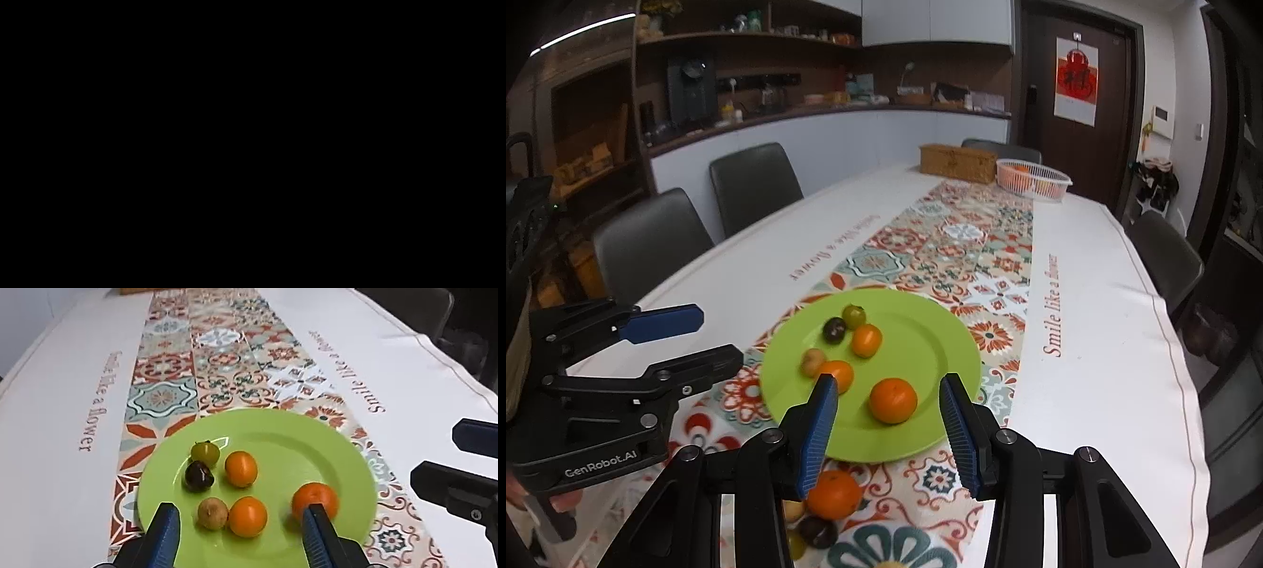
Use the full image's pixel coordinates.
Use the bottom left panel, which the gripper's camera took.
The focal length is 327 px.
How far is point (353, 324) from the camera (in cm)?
66.2
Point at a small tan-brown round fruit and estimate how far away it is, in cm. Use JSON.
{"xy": [213, 515], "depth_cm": 26.1}
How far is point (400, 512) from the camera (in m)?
0.284
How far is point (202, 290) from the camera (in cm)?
88.4
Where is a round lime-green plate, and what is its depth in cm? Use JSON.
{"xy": [277, 429], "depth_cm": 36.3}
